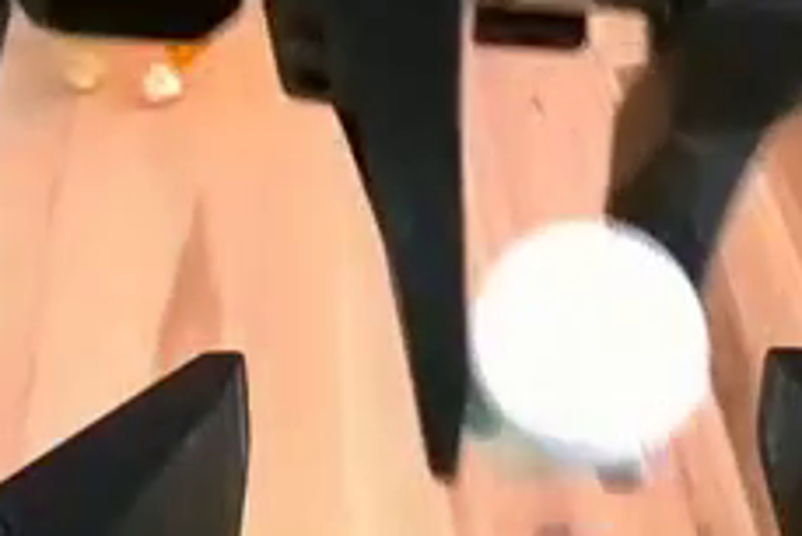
### Do you know how wide the white cap at (586,310) is? No need to be exact.
27 millimeters

